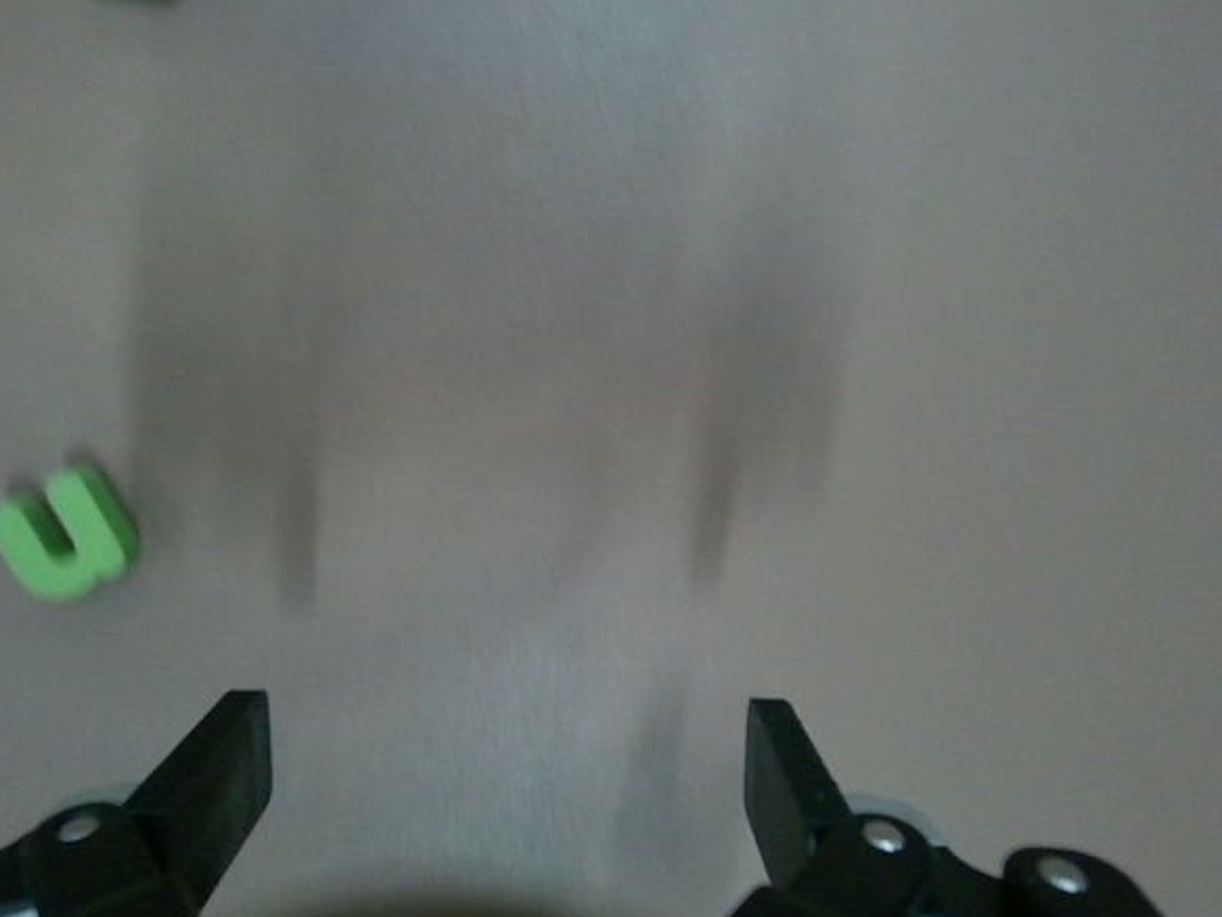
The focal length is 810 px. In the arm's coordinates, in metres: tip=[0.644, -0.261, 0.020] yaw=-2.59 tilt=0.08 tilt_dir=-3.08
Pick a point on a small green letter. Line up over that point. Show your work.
Small green letter: pixel (63, 547)
Where the gripper would land: (509, 677)
Offset right in the image: about -0.097 m
Offset up in the image: about 0.037 m
Image right, in the arm's axes = (cos(yaw), sin(yaw)) = (cos(-2.59), sin(-2.59)) = (-0.852, -0.524)
Image up, in the arm's axes = (-sin(yaw), cos(yaw)) = (0.524, -0.852)
Move = offset right * image right + offset up * image up = -0.097 * (-0.852, -0.524) + 0.037 * (0.524, -0.852) = (0.102, 0.019) m
New position = tip + move = (0.644, -0.261) + (0.102, 0.019) = (0.746, -0.242) m
Length of the move = sqrt(0.102^2 + 0.019^2) = 0.104 m
Lined up before moving (within 0.02 m)? 0.104 >= 0.02, so no
